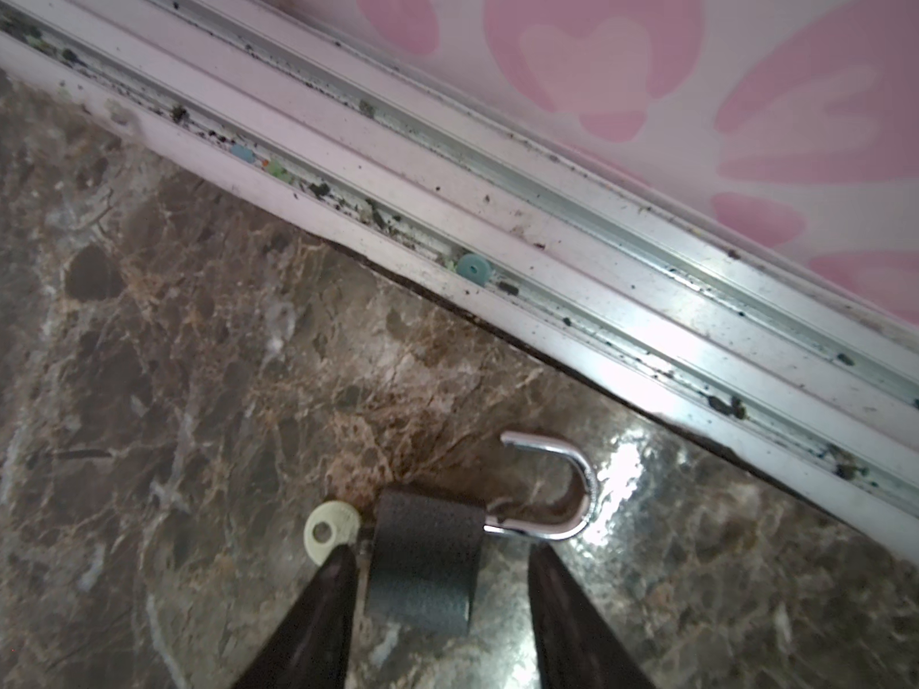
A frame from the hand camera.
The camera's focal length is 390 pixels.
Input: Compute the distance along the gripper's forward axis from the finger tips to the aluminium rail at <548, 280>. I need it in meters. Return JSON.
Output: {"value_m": 0.059}
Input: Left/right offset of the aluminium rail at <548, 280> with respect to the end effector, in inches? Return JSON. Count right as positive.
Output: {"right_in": 1.5}
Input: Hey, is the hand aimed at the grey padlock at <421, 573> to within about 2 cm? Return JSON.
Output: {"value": true}
